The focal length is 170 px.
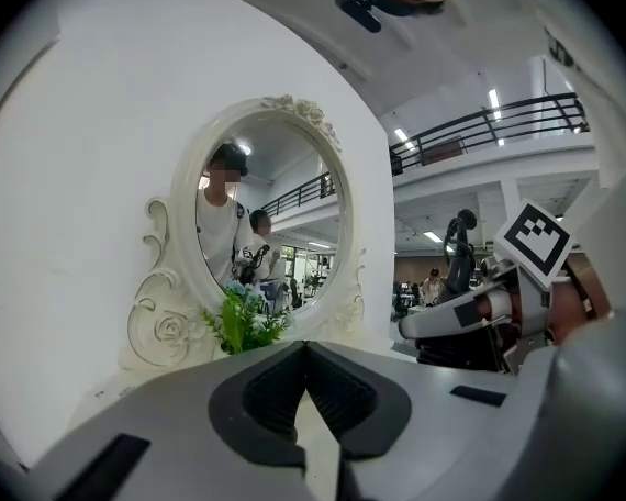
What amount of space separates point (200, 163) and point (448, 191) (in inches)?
119.87

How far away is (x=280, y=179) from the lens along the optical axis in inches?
17.09

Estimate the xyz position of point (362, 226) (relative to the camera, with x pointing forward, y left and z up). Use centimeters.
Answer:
(60.8, -18.8, 9.0)

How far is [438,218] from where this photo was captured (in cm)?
346.7

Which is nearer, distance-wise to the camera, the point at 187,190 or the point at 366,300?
the point at 187,190

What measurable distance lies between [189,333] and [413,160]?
3.991 metres

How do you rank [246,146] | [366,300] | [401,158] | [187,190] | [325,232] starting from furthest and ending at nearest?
[401,158], [366,300], [325,232], [246,146], [187,190]

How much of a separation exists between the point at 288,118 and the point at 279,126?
4.0cm

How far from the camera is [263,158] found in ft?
1.293

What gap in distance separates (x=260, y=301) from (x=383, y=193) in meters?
0.786

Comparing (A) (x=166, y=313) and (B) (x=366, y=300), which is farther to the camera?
(B) (x=366, y=300)

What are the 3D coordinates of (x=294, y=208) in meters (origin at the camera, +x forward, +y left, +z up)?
(0.461, 0.051, 0.121)

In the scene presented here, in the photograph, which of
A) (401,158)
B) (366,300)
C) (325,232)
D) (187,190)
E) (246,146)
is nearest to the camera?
(187,190)

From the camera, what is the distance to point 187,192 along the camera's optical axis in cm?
25.5

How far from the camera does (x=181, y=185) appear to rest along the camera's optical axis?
24.7 cm

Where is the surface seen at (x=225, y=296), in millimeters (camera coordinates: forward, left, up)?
(292, 171, -89)

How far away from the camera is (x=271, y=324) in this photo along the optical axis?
270 mm

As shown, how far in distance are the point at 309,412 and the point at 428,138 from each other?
13.891 ft

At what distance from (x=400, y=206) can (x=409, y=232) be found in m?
1.723

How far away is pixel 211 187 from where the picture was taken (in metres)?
0.302

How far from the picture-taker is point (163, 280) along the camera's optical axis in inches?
8.89

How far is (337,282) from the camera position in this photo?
51.1 cm

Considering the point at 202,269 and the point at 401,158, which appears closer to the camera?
the point at 202,269
